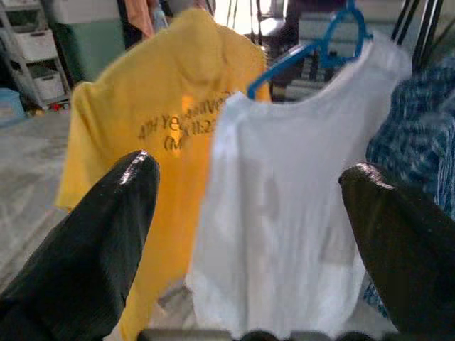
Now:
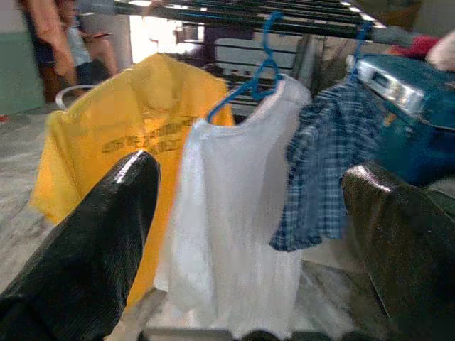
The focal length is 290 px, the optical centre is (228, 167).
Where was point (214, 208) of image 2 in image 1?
[253, 211]
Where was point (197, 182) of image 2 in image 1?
[229, 175]
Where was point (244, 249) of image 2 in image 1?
[294, 264]
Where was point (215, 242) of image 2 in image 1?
[254, 253]
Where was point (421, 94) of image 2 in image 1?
out of view
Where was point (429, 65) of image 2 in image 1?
out of view
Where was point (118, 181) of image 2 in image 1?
on the gripper
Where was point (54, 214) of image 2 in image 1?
hidden
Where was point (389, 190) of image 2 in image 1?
on the gripper
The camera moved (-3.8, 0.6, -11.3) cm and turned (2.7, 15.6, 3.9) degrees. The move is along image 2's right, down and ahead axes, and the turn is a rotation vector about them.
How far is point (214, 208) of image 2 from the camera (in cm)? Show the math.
Match in image 1: (253, 211)
Lens distortion: small
With the camera's turn undone = (253, 211) rotated by (-2.7, -15.6, -3.9) degrees = (177, 227)
Disparity in x = 177 - 214 = -37 px
Pixels from centre = 177 - 228 = -51 px
Depth = (focal length × move right - pixels from centre × move ahead) / disparity = (290 × (-3.8) - (-51) × (-11.3)) / (-37) = (-1102 - 576.3) / (-37) = -1678.3 / (-37) = 45.4 cm
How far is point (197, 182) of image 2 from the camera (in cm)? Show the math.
Match in image 1: (229, 175)
Lens distortion: small
With the camera's turn undone = (229, 175) rotated by (-2.7, -15.6, -3.9) degrees = (149, 192)
Disparity in x = 149 - 197 = -48 px
Pixels from centre = 149 - 228 = -79 px
Depth = (focal length × move right - pixels from centre × move ahead) / disparity = (290 × (-3.8) - (-79) × (-11.3)) / (-48) = (-1102 - 892.7) / (-48) = -1994.7 / (-48) = 41.6 cm
